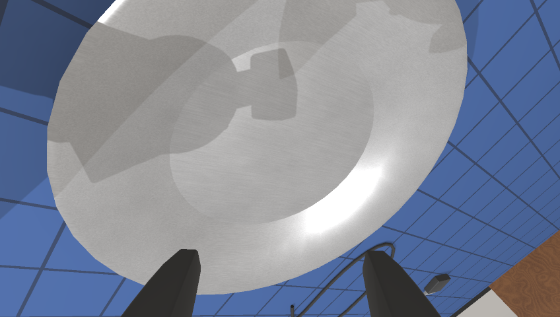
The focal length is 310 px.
Of the plug at (436, 284) and the plate at (250, 130), the lower depth value goes to the plate.
Straight-line distance, point (269, 119) to the plug at (436, 284): 39.0cm.
The depth of point (234, 149) is 17.3cm.
The distance between the camera and point (283, 35) comes out to 14.4cm.
